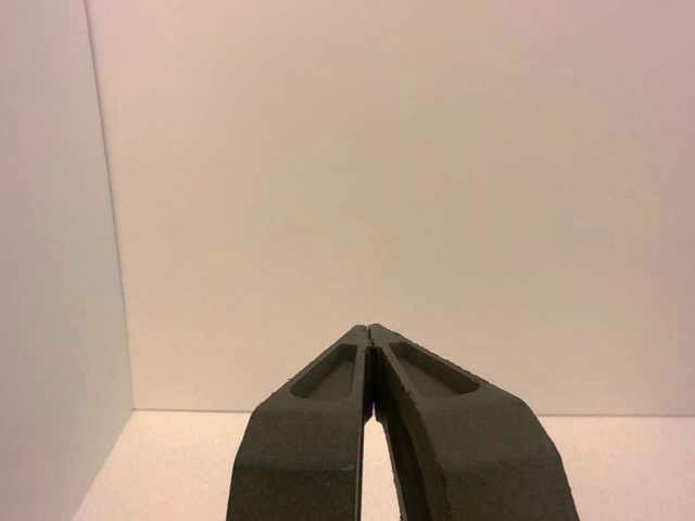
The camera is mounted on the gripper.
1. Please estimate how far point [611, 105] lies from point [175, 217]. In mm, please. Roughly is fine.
500 mm
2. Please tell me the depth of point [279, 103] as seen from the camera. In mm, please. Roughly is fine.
The camera is 508 mm from point [279, 103].
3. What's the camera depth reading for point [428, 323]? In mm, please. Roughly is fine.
Roughly 596 mm from the viewpoint.
